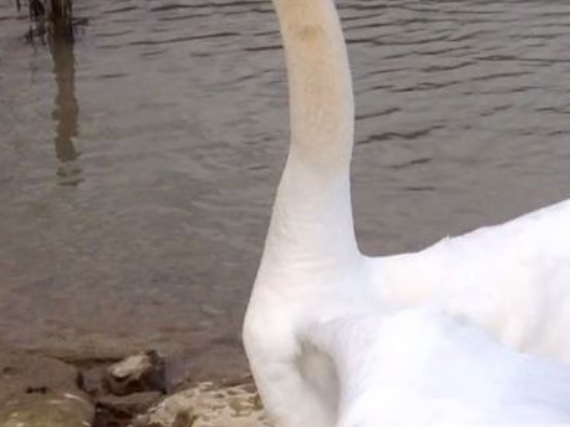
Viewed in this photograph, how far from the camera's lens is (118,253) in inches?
419

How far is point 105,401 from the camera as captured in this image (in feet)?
26.9

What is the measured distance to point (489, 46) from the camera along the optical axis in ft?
44.4

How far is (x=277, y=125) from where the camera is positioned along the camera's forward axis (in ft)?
41.0

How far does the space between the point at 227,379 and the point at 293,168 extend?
417cm

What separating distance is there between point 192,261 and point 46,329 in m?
1.09

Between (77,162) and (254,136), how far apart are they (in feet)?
4.30

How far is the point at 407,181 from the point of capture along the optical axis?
36.6 feet

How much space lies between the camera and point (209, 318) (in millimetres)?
9582

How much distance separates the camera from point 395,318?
11.3ft

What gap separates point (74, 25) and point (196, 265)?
226 inches

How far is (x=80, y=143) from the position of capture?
12.8 meters

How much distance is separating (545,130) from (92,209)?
126 inches

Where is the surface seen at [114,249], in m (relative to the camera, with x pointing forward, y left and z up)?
(10.71, 1.07, -0.23)

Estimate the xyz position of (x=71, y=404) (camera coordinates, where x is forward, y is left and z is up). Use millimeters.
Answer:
(7684, 967, -872)

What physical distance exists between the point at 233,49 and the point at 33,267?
13.7ft

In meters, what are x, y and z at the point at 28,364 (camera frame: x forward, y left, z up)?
(8.37, 1.26, -0.75)

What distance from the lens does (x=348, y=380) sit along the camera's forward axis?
3.29 m
